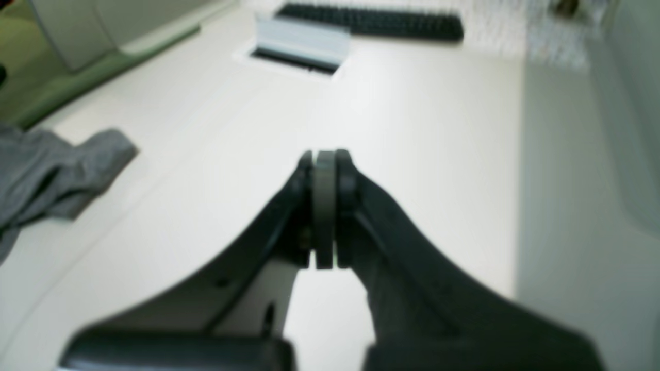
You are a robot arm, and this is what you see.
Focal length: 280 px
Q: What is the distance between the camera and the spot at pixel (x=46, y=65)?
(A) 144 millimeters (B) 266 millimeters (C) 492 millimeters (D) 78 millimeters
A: (C)
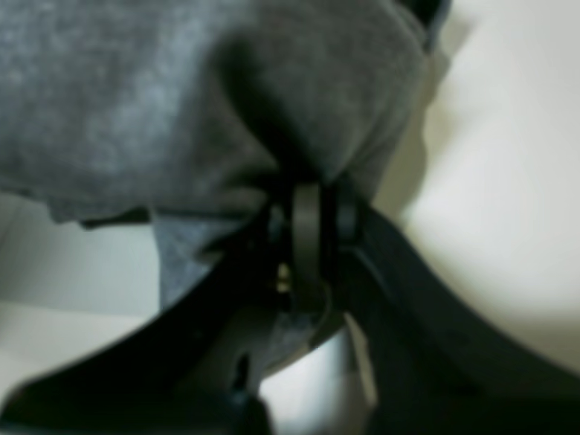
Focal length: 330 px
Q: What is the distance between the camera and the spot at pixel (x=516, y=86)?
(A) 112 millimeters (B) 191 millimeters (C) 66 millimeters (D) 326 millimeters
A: (A)
